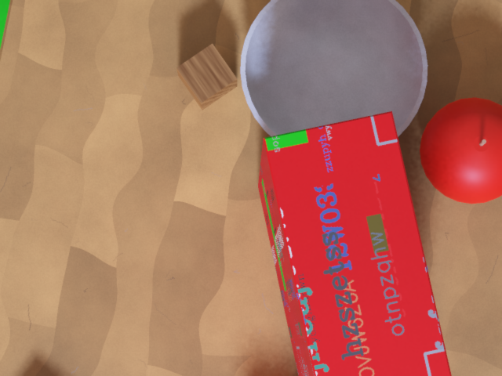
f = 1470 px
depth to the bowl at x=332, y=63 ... 0.928 m
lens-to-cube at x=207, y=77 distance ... 0.903 m
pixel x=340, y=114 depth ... 0.924 m
